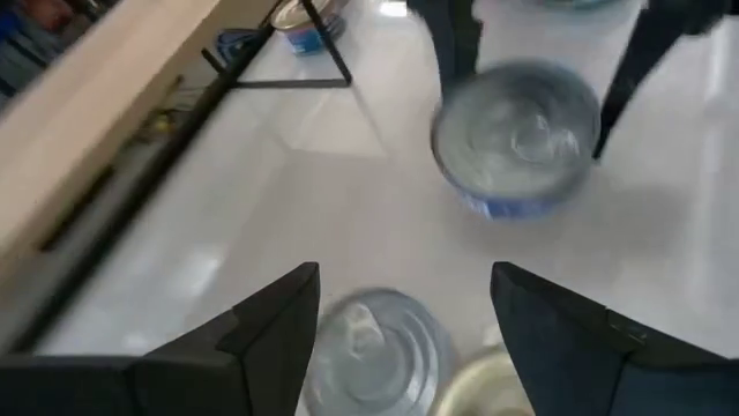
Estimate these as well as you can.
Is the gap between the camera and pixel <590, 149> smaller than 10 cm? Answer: No.
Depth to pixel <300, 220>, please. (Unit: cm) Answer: 32.8 cm.
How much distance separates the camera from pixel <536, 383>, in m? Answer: 0.083 m.
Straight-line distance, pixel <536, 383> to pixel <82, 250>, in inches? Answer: 19.2 in.
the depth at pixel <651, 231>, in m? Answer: 0.220 m.
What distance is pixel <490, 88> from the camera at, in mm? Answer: 228 mm.
